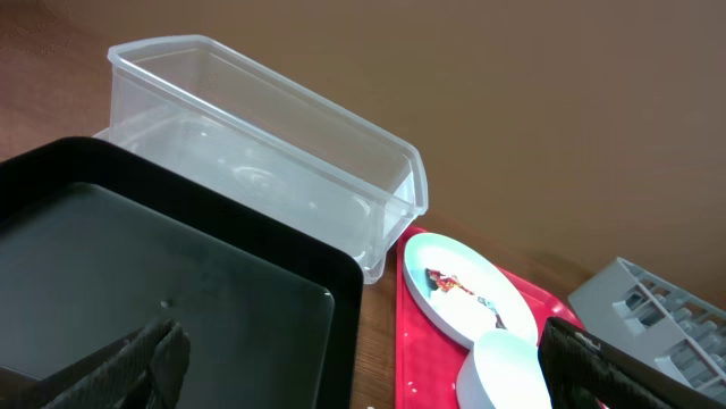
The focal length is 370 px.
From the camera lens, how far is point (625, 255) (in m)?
0.657

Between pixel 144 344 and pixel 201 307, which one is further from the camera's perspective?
pixel 201 307

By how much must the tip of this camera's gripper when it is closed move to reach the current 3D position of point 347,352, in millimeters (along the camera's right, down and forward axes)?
(-11, 74, 174)

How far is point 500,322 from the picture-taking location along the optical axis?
0.444 m

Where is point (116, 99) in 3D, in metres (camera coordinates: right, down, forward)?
(-0.218, -0.093, 0.321)

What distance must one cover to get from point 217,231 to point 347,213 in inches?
4.72

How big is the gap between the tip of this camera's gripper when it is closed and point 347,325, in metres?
0.214

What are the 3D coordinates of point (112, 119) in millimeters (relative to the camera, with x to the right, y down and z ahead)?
(-230, -78, 334)

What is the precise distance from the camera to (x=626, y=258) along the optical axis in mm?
659

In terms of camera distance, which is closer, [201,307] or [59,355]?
[59,355]

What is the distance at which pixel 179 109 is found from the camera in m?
0.316

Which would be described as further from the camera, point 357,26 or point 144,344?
point 357,26

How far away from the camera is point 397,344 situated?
1.113 ft

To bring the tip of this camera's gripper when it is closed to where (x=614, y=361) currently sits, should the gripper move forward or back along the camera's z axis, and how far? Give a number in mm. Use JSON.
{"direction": "back", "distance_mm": 27}

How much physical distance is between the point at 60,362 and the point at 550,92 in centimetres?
61.7

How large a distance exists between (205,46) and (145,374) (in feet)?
1.472

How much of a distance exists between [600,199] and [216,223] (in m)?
0.602

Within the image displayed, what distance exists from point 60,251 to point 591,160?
0.672 m

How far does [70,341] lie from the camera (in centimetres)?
21.4

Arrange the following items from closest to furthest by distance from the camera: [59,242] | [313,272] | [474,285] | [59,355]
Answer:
[59,355] < [59,242] < [313,272] < [474,285]

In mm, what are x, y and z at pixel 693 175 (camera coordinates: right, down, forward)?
(525, -48, 579)

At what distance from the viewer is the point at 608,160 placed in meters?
0.582

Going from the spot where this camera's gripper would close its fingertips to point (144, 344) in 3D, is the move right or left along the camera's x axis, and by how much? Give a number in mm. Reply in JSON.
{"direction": "left", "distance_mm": 46}

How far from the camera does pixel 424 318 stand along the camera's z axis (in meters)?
0.387

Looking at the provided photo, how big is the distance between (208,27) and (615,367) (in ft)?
2.077

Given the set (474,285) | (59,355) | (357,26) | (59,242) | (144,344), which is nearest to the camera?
(144,344)

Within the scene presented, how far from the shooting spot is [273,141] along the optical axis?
31.8 cm
